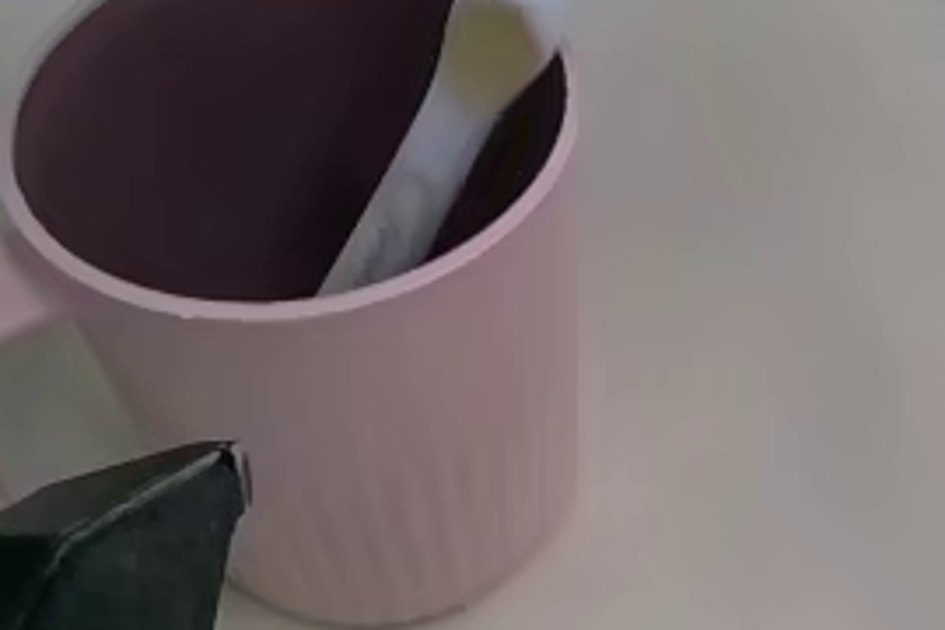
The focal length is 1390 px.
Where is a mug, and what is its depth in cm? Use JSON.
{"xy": [393, 453], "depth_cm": 20.2}
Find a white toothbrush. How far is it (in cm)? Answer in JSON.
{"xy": [488, 54], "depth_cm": 19.5}
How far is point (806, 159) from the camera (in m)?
0.330
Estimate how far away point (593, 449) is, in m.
0.277
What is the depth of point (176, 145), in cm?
22.1
